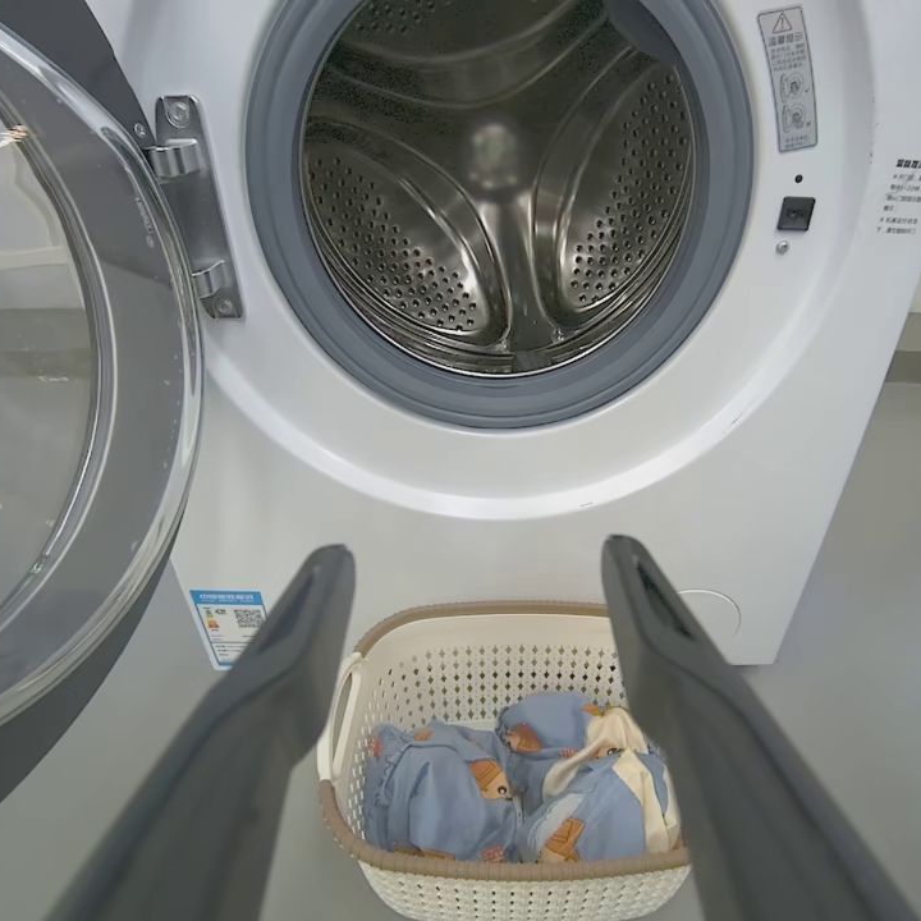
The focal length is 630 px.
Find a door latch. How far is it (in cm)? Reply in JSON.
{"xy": [181, 157], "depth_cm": 36.5}
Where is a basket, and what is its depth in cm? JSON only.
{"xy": [448, 660], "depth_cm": 56.2}
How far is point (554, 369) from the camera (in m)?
0.484
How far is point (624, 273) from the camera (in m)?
0.455
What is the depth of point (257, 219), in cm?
40.2
